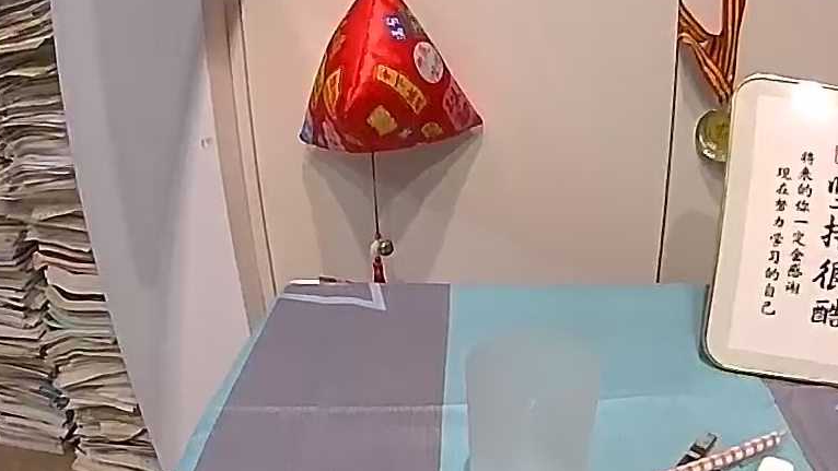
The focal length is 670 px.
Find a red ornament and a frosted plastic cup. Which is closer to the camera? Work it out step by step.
Red ornament: at (387, 90), depth ≈ 63.1 cm
Frosted plastic cup: at (522, 464), depth ≈ 36.5 cm
Compare the depths: 36.5 < 63.1
Closer to the camera: frosted plastic cup
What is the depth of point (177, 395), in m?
0.923
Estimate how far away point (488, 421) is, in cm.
36.2
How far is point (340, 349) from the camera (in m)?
0.550
